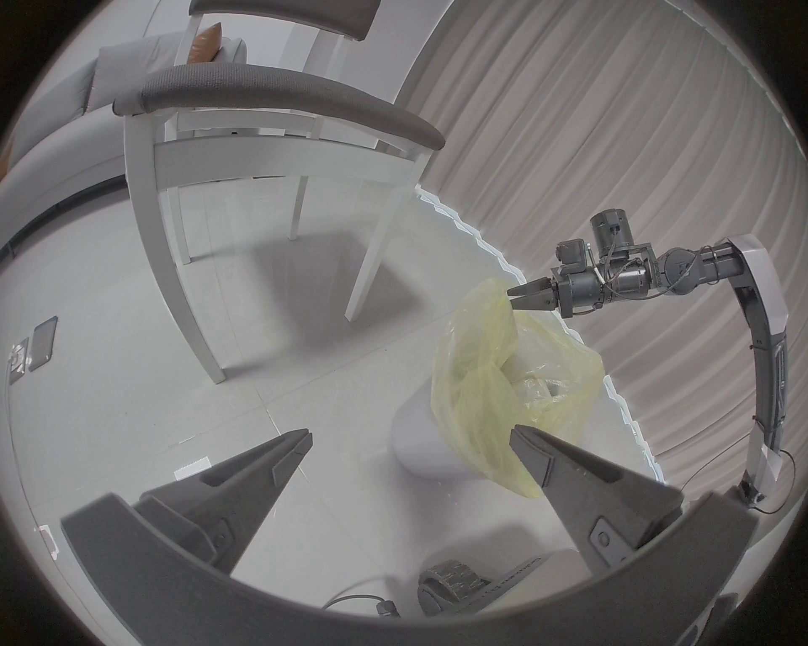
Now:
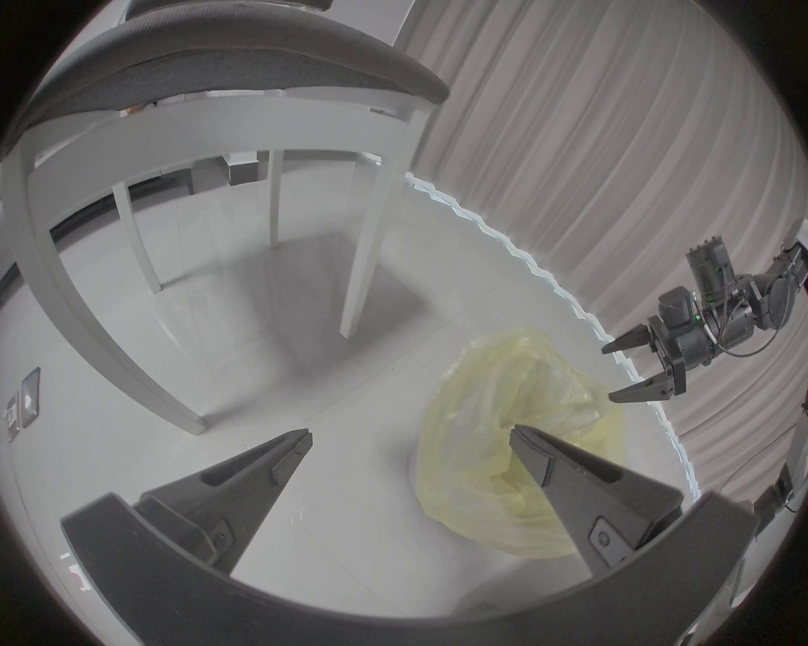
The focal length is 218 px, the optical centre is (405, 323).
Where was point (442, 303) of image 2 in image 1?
[433, 302]
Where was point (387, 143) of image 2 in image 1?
[400, 175]
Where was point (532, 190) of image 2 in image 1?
[528, 211]
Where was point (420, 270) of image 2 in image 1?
[417, 273]
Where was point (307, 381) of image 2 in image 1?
[315, 350]
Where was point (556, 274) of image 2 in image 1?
hidden
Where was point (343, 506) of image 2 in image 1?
[334, 453]
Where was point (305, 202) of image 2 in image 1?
[320, 202]
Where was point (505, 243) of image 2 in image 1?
[498, 258]
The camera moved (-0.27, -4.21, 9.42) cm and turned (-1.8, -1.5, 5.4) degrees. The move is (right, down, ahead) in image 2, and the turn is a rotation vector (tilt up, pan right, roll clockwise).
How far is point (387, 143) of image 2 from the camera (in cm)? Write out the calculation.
Same point in image 1: (400, 175)
Lens distortion: too large to triangulate
Estimated depth ≈ 17.8 cm
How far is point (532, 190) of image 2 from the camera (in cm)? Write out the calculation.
Same point in image 1: (528, 211)
Lens distortion: too large to triangulate
Estimated depth ≈ 102.7 cm
